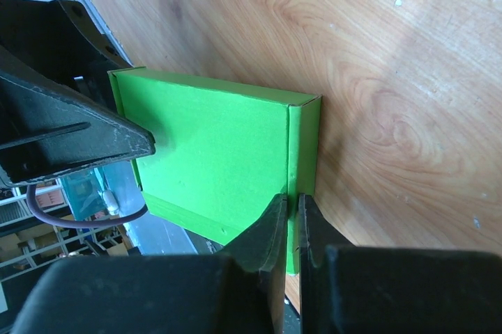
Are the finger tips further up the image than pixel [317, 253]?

yes

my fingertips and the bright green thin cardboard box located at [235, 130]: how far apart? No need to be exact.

approximately 0.04 m

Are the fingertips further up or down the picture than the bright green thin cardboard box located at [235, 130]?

down

